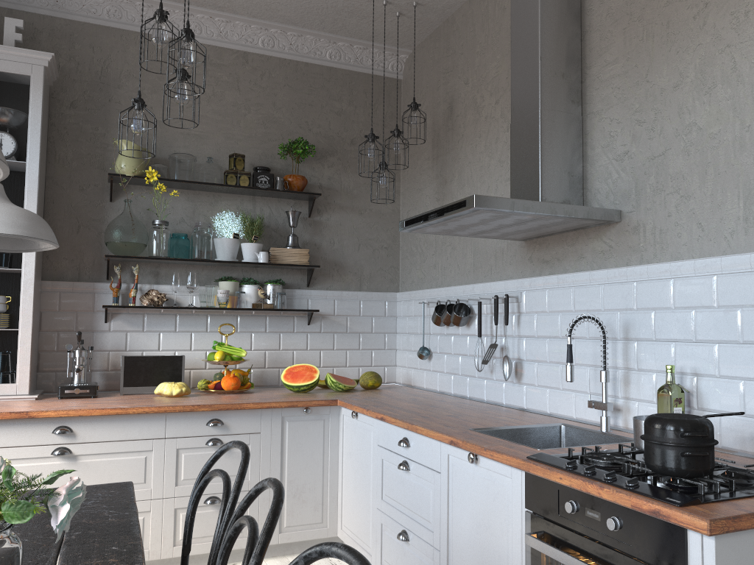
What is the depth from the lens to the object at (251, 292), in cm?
432.7
